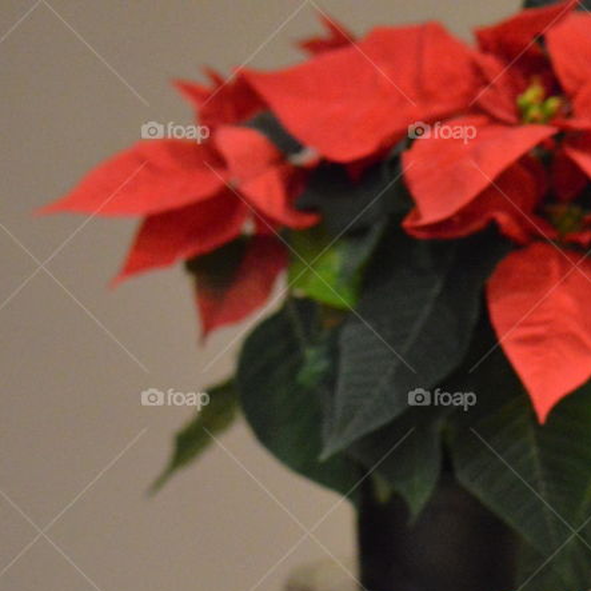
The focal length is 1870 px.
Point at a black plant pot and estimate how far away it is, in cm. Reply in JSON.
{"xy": [435, 548], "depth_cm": 94.1}
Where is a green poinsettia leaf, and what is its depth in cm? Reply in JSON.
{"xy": [407, 328], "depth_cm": 90.5}
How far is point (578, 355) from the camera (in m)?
0.873
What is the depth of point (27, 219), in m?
1.237
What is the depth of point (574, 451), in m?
0.907
